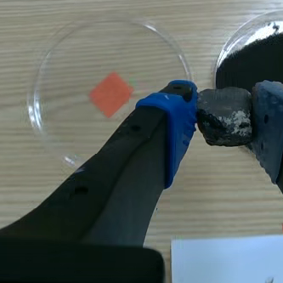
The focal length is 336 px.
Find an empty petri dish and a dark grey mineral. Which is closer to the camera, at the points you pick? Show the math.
Empty petri dish: pixel (82, 73), depth ≈ 19.3 cm
Dark grey mineral: pixel (223, 121), depth ≈ 14.9 cm
Comparison: 14.9 < 19.3
Answer: dark grey mineral
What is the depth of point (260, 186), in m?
0.184
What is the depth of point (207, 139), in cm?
15.4
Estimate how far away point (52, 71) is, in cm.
19.3
